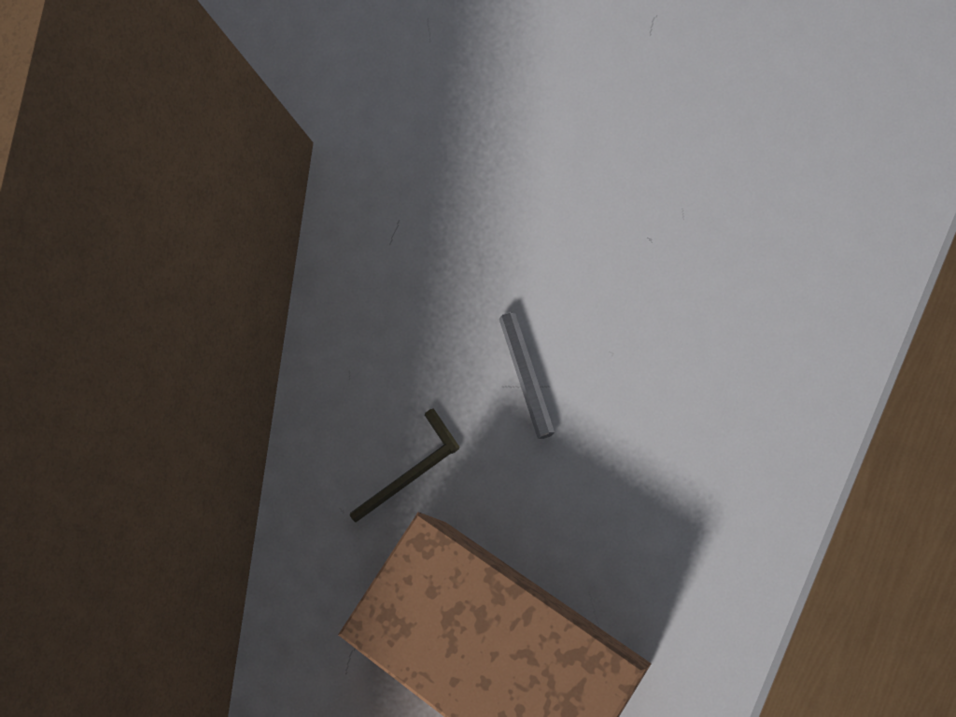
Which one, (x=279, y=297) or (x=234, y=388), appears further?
(x=279, y=297)

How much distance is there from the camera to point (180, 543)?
9.09 inches

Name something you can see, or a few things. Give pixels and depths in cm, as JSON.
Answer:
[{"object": "box", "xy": [485, 635], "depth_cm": 22.0}, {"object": "hex key", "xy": [414, 470], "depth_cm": 26.0}]

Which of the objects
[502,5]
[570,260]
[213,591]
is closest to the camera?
[213,591]

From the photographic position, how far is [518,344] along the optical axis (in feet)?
0.86

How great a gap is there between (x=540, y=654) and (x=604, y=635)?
0.81 inches

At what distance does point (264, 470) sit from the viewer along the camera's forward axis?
0.897 ft

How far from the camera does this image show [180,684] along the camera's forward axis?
0.23 metres

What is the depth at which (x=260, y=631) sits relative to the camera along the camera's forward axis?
0.26 m

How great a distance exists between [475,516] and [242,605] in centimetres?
7.0

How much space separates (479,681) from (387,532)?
5.7cm

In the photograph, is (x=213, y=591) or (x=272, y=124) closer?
(x=213, y=591)

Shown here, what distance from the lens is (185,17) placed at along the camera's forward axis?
225 mm

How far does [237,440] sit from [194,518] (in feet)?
0.09

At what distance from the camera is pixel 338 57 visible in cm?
30.5

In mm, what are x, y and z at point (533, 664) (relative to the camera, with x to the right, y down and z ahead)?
(13, 70, 216)

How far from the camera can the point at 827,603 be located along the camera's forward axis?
3.347ft

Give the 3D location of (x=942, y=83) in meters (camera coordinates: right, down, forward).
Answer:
(0.127, -0.075, 0.259)
